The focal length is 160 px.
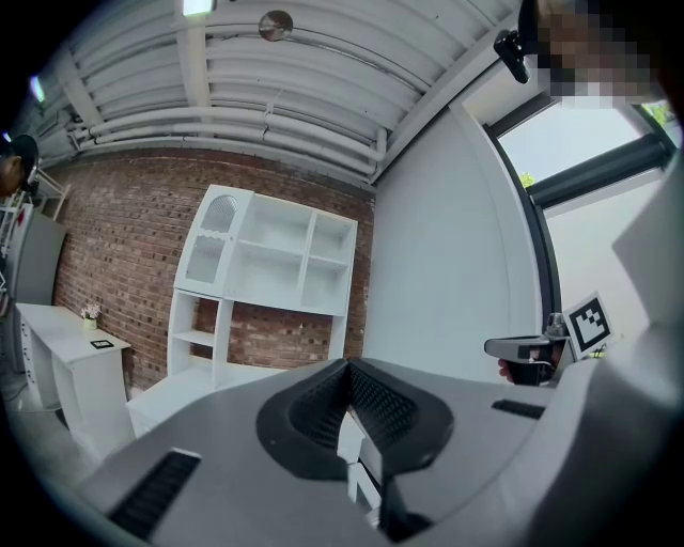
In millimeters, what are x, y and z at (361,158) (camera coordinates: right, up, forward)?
(148, 1037, 1217)

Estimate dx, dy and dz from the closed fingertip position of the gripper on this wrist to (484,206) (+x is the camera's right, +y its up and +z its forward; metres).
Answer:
(0.592, 0.359, 0.423)

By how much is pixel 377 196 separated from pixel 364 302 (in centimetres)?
108.7

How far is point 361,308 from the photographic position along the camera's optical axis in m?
1.33

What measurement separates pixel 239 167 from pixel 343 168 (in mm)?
914

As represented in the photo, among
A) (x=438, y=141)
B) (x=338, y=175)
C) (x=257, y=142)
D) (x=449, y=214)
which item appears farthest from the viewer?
(x=338, y=175)

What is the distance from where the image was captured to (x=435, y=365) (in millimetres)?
635

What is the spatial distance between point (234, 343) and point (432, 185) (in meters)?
1.65

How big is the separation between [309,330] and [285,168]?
1414mm

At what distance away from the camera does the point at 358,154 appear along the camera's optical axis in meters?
1.20

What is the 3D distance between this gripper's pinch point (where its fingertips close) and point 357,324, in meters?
1.23

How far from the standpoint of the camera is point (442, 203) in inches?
29.93

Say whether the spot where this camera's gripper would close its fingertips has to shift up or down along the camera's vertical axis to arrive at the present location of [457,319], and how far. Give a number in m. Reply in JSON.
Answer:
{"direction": "down", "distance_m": 0.126}

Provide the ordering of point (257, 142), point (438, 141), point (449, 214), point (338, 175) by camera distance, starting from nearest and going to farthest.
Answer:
point (449, 214) < point (438, 141) < point (257, 142) < point (338, 175)

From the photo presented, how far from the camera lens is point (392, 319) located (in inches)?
39.56

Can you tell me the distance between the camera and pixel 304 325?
113.7cm

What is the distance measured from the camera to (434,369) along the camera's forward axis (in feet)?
2.08

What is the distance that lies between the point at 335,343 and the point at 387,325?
0.37m

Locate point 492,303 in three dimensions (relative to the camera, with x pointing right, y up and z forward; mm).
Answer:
(541, -97, 469)

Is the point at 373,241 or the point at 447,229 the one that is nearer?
the point at 447,229

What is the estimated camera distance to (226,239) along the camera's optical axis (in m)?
0.74

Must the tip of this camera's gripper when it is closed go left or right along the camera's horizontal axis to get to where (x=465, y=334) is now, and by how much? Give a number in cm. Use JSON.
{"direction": "right", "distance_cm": 47.8}

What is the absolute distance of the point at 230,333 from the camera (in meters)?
0.93

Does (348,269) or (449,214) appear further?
(348,269)

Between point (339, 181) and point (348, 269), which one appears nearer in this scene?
point (348, 269)

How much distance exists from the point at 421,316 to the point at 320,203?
1182mm

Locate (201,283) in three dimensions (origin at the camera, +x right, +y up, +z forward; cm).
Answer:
(-73.3, -3.1, 66.9)
